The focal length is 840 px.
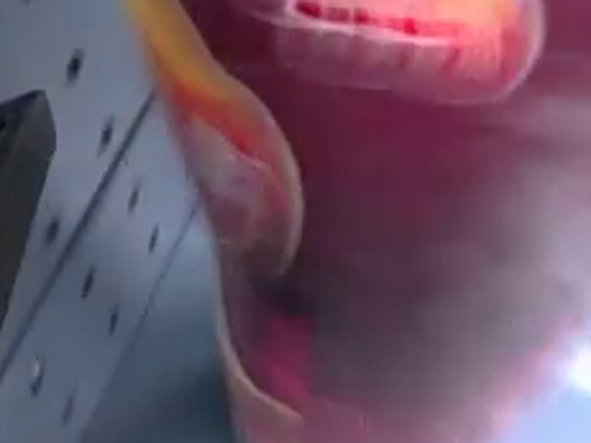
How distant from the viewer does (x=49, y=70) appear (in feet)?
0.460

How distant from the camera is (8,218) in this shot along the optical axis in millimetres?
109

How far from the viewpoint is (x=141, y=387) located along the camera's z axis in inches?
8.33

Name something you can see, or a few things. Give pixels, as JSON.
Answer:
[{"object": "can", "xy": [466, 213]}]

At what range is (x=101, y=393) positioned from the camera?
8.20 inches

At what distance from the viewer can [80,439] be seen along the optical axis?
0.205m

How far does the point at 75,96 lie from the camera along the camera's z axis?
0.493 feet

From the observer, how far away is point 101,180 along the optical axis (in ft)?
0.566

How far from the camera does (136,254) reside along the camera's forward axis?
0.203m
